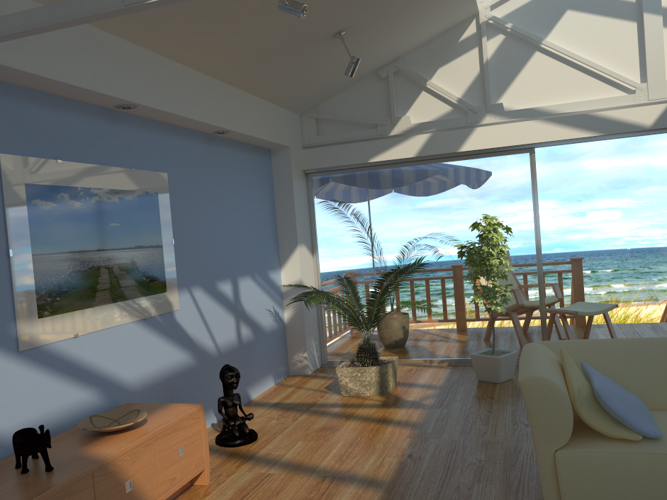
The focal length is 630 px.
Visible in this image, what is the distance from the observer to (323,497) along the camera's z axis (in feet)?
10.5

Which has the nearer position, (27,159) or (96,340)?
(27,159)

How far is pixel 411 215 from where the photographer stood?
20.0 ft

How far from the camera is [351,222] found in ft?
20.6

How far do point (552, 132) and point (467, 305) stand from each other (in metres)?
1.75

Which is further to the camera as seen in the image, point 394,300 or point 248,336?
point 394,300

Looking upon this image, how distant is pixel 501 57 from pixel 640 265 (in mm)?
7281

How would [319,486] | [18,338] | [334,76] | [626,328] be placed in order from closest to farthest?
[18,338]
[319,486]
[334,76]
[626,328]

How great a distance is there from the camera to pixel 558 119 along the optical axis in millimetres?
5538

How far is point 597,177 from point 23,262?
1080 cm

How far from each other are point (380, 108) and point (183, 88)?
7.98 feet

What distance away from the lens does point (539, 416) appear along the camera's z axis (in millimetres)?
2787

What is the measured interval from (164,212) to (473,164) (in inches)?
119

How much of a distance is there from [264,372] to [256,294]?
2.29 ft

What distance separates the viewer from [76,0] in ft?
7.83

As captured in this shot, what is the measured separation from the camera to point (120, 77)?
3543 mm

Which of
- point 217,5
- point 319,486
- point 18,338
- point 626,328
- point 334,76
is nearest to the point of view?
point 18,338

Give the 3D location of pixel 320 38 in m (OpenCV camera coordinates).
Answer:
(-0.10, -1.60, 4.78)

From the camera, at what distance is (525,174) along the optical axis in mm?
5763

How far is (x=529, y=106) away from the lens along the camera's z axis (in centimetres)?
570

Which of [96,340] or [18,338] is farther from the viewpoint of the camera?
[96,340]

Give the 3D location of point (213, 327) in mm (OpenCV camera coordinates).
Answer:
(-914, 589, 4744)

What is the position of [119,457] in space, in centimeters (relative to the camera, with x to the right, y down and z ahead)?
(-96, 93, 278)
